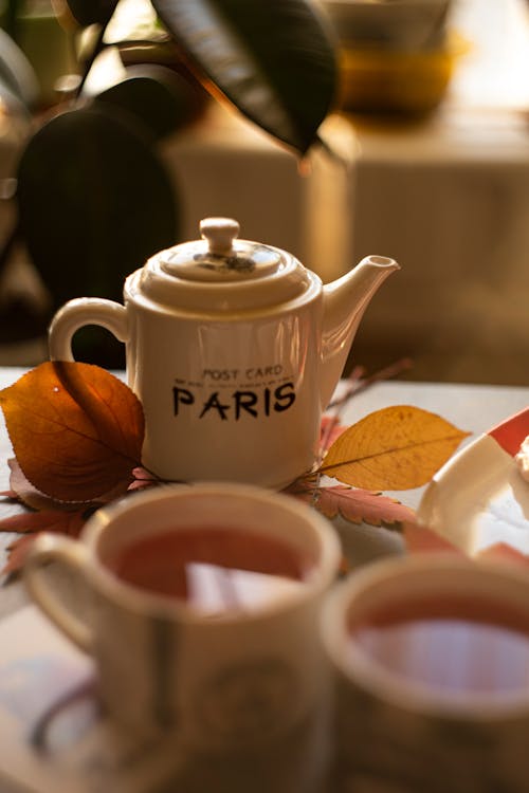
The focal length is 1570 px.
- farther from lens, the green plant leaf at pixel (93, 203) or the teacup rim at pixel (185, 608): the green plant leaf
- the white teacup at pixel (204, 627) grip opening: 114 millimetres
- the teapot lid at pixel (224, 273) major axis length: 85 millimetres
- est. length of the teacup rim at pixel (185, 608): 91 millimetres
